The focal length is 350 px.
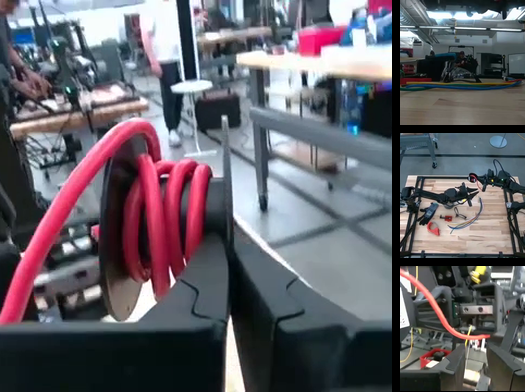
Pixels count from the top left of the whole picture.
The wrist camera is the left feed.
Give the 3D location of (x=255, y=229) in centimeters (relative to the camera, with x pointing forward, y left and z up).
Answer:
(224.6, -37.7, -21.1)

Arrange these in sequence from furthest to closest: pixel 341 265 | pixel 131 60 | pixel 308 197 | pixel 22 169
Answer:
pixel 131 60 > pixel 308 197 > pixel 341 265 > pixel 22 169

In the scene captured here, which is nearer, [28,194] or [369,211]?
[28,194]

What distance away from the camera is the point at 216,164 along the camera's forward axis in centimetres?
336.6

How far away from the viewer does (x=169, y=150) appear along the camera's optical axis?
3.81 meters

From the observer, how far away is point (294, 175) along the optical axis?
9.594 feet

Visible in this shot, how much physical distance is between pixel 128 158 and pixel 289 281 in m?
0.07

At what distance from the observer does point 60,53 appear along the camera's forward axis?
2149 mm

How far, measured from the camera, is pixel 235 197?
2692mm

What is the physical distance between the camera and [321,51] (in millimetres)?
1506

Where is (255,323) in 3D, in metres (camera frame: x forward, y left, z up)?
(0.072, -0.012, -0.026)

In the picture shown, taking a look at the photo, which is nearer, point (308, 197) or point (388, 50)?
point (388, 50)

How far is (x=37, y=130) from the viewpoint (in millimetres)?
1968

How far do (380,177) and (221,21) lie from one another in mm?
4752

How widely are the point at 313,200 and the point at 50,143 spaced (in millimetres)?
2131

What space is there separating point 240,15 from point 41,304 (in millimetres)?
6039

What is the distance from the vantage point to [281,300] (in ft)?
0.21

